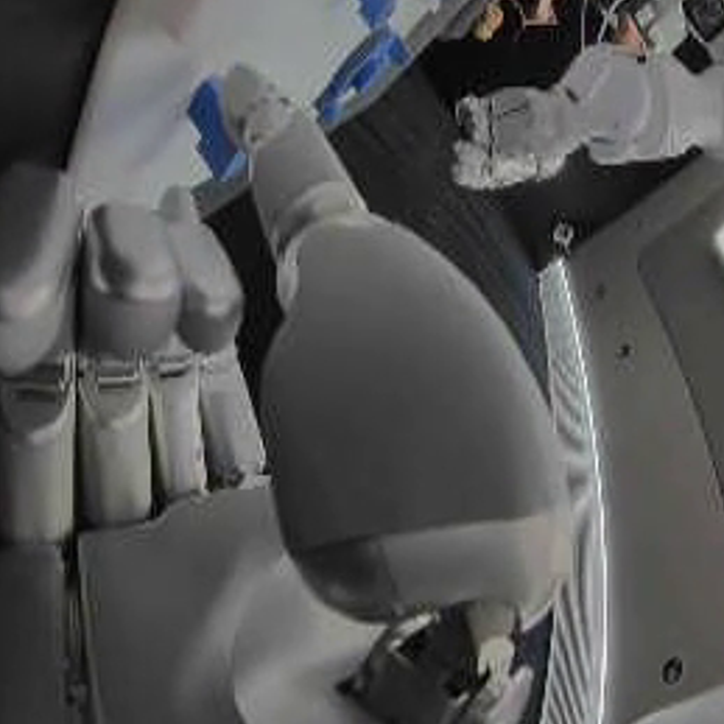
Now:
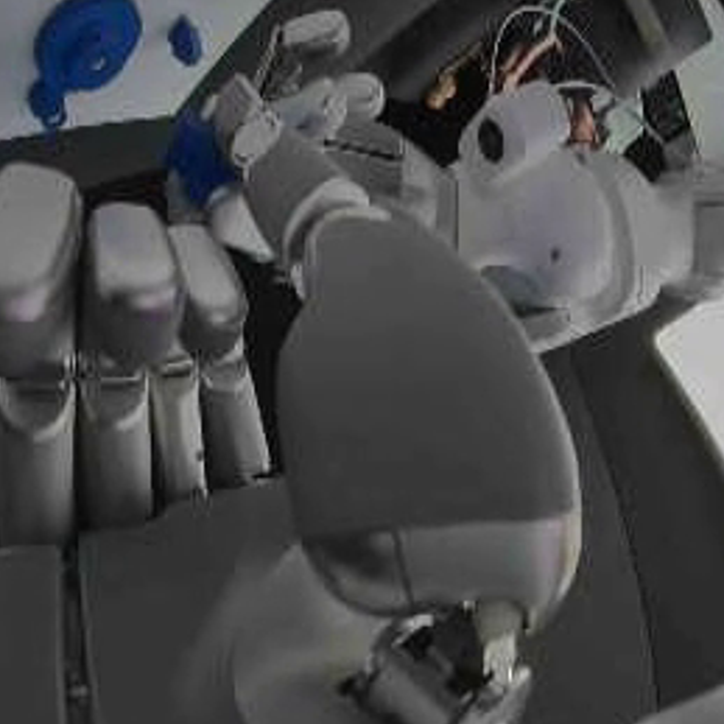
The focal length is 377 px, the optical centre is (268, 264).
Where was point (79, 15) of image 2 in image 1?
[369, 54]
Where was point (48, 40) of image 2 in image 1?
[349, 71]
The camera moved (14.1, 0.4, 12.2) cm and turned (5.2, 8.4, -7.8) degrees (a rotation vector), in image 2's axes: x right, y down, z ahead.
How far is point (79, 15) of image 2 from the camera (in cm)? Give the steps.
In image 1: (369, 54)
Lens distortion: too large to triangulate
Depth ≈ 15.3 cm
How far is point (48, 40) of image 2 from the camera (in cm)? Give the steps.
In image 1: (349, 71)
Lens distortion: too large to triangulate
Depth ≈ 15.3 cm
